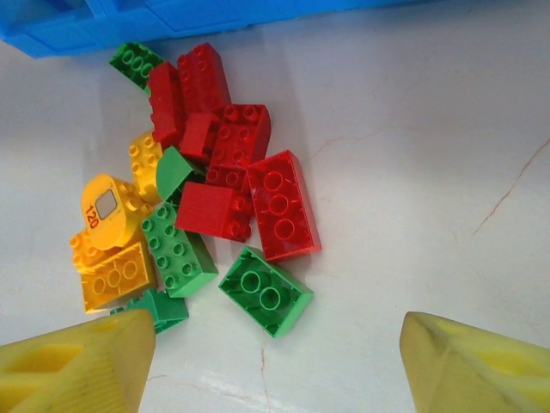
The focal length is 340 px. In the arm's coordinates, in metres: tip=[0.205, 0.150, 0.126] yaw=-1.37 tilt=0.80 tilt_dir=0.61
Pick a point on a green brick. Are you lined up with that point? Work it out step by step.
Green brick: pixel (184, 261)
Spot straight below the gripper: (353, 309)
Error right in the picture ~ -0.108 m
Error up in the picture ~ 0.030 m
Picture right, in the arm's axes = (cos(yaw), sin(yaw)) = (cos(-1.37), sin(-1.37)) = (0.199, -0.980)
Picture up, in the arm's axes = (-sin(yaw), cos(yaw)) = (0.980, 0.199)
Move = error right * picture right + error up * picture up = -0.108 * (0.199, -0.980) + 0.030 * (0.980, 0.199) = (0.008, 0.112) m
Goal = tip + move = (0.205, 0.150) + (0.008, 0.112) = (0.213, 0.262) m
Length of the move = sqrt(0.008**2 + 0.112**2) = 0.112 m
Lined up (within 0.02 m)? 0.112 >= 0.02, so no
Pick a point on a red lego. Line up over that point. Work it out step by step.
Red lego: pixel (287, 227)
Spot straight below the gripper: (353, 309)
Error right in the picture ~ -0.033 m
Error up in the picture ~ 0.049 m
Picture right, in the arm's axes = (cos(yaw), sin(yaw)) = (cos(-1.37), sin(-1.37)) = (0.199, -0.980)
Picture up, in the arm's axes = (-sin(yaw), cos(yaw)) = (0.980, 0.199)
Move = error right * picture right + error up * picture up = -0.033 * (0.199, -0.980) + 0.049 * (0.980, 0.199) = (0.041, 0.042) m
Goal = tip + move = (0.205, 0.150) + (0.041, 0.042) = (0.246, 0.192) m
Length of the move = sqrt(0.041**2 + 0.042**2) = 0.059 m
Lined up before moving (within 0.02 m)? 0.059 >= 0.02, so no
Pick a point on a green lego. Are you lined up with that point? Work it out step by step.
Green lego: pixel (264, 288)
Spot straight below the gripper: (353, 309)
Error right in the picture ~ -0.050 m
Error up in the picture ~ 0.012 m
Picture right, in the arm's axes = (cos(yaw), sin(yaw)) = (cos(-1.37), sin(-1.37)) = (0.199, -0.980)
Picture up, in the arm's axes = (-sin(yaw), cos(yaw)) = (0.980, 0.199)
Move = error right * picture right + error up * picture up = -0.050 * (0.199, -0.980) + 0.012 * (0.980, 0.199) = (0.002, 0.051) m
Goal = tip + move = (0.205, 0.150) + (0.002, 0.051) = (0.207, 0.201) m
Length of the move = sqrt(0.002**2 + 0.051**2) = 0.051 m
Lined up (within 0.02 m)? 0.051 >= 0.02, so no
